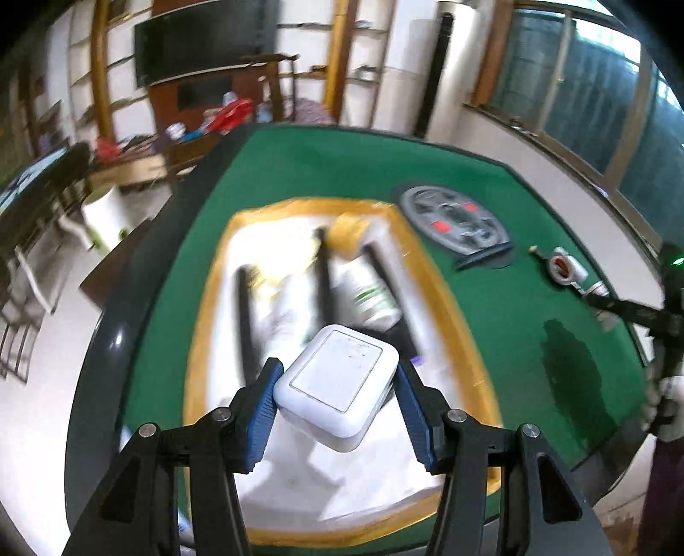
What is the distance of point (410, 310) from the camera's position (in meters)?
0.24

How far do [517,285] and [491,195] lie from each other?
0.30 m

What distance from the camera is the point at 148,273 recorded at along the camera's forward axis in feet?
0.75

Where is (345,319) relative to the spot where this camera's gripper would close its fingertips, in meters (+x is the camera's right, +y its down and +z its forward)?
(0.005, -0.015, 0.080)

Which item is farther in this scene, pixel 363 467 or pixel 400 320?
pixel 400 320

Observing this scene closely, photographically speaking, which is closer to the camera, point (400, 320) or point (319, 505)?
point (319, 505)

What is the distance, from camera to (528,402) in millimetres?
194

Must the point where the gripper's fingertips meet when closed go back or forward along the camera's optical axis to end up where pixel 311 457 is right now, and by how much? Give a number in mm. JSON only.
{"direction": "forward", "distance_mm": 22}

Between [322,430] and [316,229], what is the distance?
22.1cm

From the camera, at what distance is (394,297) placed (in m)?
0.24

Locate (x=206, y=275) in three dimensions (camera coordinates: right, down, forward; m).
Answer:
(-0.135, -0.020, 0.244)

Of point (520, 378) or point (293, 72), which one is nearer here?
point (520, 378)

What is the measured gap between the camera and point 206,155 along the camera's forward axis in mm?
435

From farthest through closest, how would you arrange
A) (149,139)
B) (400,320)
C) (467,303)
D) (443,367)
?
(149,139), (467,303), (400,320), (443,367)

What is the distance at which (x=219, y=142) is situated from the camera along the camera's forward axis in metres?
0.49

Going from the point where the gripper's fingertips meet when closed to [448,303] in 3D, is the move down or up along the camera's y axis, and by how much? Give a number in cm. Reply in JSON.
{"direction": "up", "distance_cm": 2.8}

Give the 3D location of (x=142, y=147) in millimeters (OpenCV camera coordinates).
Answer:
(-1679, -1256, 1505)

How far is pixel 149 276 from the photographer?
22.7 centimetres

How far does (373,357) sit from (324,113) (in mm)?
2110

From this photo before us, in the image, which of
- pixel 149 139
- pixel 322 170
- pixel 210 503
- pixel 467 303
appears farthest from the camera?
pixel 149 139

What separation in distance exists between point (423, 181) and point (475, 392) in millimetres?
416

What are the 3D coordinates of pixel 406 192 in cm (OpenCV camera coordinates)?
(11.2, -17.0, 40.6)

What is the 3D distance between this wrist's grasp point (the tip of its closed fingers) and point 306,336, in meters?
0.06

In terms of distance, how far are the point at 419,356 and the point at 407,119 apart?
7.675ft

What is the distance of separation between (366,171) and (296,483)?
47.0 cm

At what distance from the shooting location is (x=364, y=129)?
0.64 metres

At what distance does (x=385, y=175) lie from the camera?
0.44m
